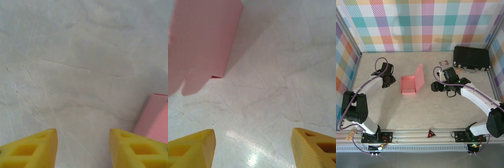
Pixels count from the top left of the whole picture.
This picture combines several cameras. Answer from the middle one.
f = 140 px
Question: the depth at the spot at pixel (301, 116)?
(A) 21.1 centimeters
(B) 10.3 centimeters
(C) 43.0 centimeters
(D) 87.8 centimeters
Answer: A

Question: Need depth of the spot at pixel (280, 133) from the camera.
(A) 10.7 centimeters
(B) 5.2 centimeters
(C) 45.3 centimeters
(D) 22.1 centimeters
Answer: D

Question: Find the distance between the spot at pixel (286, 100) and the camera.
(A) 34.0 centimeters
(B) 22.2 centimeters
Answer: B

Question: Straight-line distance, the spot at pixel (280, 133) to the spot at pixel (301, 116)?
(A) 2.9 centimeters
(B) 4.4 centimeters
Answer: B

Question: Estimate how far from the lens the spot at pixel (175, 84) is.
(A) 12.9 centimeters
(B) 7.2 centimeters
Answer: A

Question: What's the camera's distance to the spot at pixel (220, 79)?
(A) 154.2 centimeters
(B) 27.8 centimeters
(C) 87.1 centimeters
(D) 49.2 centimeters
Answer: B

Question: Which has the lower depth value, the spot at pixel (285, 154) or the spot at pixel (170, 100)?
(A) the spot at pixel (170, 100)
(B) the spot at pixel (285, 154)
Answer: B

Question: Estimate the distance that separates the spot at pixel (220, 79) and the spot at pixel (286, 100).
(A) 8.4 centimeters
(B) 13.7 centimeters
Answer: B

